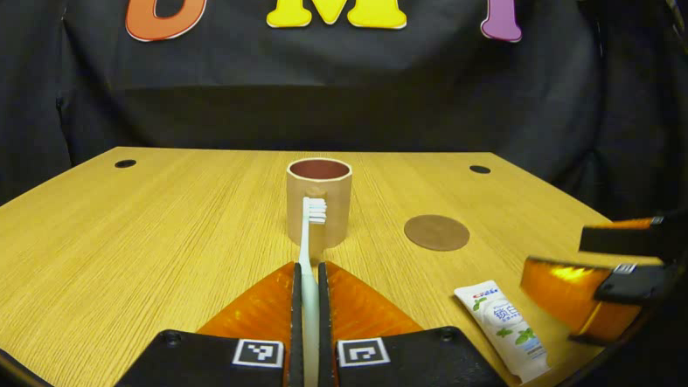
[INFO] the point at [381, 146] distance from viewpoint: 68.7 centimetres
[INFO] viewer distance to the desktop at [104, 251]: 23.5 centimetres
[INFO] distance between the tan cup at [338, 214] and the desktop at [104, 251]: 28.7 centimetres
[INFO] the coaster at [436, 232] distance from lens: 35.5 centimetres
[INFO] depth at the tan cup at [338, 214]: 30.5 centimetres
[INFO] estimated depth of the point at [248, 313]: 8.8 centimetres
